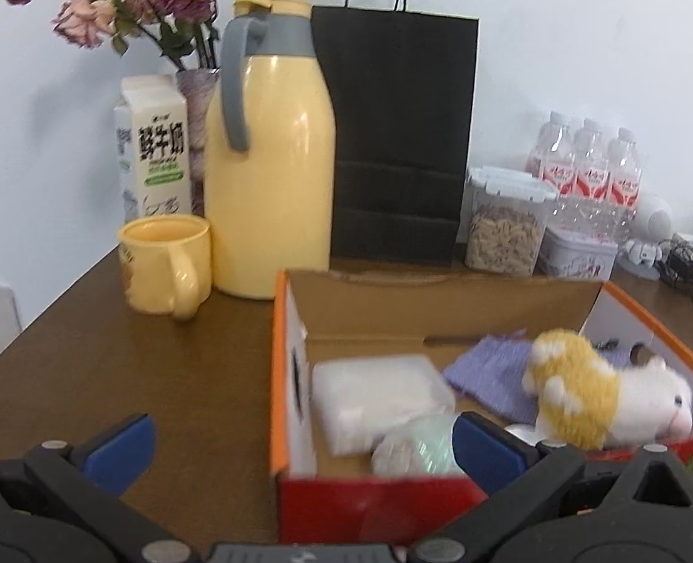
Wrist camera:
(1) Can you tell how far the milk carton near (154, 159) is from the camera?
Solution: 19.9 inches
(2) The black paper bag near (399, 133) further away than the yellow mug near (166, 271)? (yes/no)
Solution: yes
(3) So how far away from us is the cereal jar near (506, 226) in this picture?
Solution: 22.8 inches
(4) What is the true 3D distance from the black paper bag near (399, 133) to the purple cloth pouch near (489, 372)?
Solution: 12.7 inches
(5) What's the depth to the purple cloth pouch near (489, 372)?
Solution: 14.7 inches
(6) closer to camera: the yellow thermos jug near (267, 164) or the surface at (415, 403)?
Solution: the surface at (415, 403)
